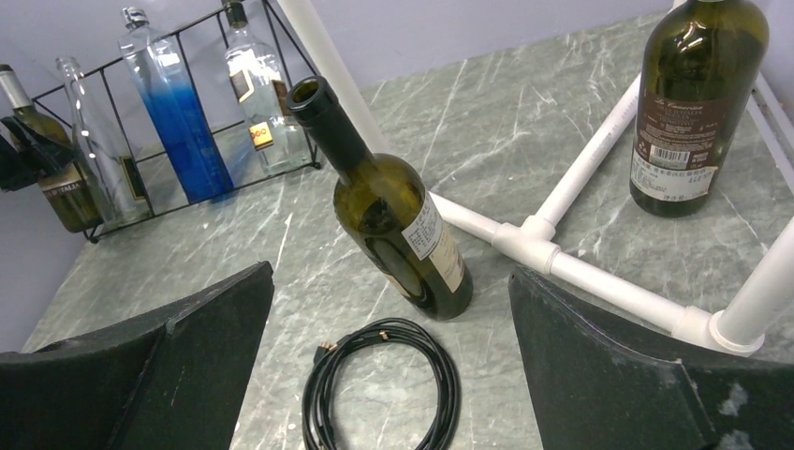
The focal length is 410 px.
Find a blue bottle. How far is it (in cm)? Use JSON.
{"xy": [150, 49], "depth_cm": 64.7}
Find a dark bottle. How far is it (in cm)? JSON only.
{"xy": [65, 187], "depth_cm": 68.9}
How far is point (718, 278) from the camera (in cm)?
37.1
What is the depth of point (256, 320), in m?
0.133
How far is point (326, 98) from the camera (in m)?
0.240
